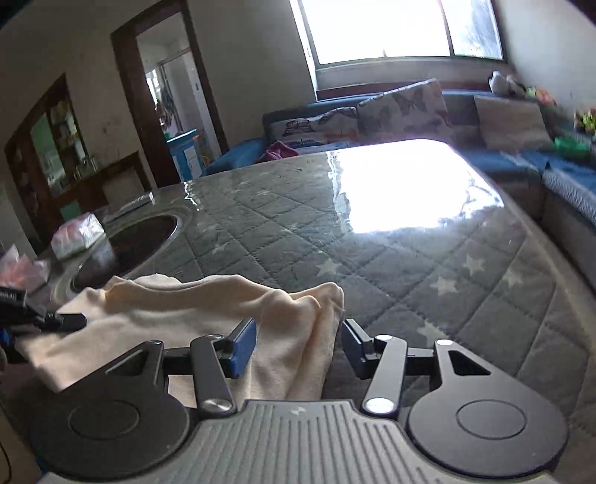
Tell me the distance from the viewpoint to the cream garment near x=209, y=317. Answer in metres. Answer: Approx. 0.192 m.
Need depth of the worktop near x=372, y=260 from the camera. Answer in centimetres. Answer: Approx. 25.0 cm.
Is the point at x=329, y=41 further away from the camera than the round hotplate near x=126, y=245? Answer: Yes.
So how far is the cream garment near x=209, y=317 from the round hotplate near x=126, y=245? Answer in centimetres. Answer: Approx. 36.7 cm.
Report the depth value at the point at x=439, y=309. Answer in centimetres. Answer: Approx. 18.5 cm.
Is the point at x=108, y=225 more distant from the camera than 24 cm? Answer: Yes.
